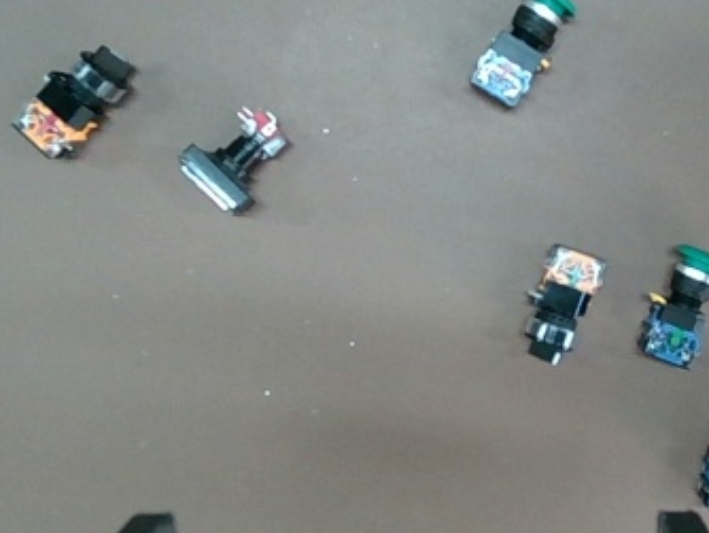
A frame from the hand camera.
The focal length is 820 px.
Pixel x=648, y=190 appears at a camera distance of 0.53 meters.
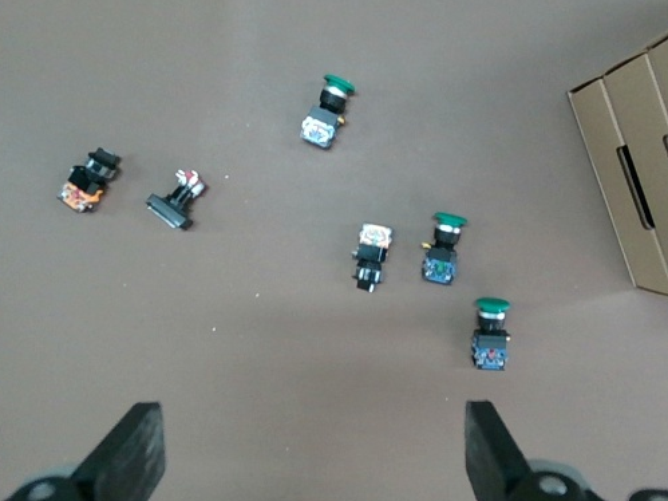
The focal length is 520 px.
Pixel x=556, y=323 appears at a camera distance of 0.59 meters.
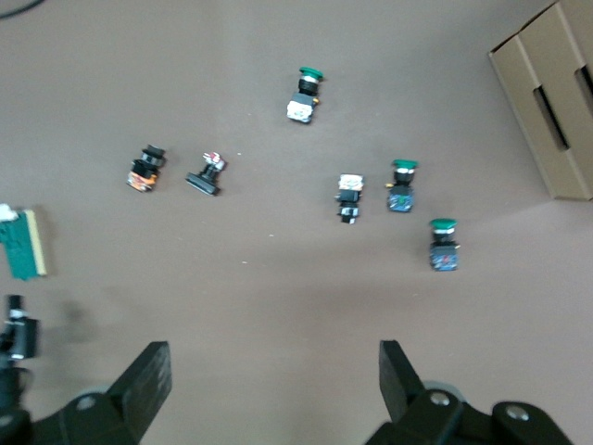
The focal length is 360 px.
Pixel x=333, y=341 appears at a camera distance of 0.61 meters.
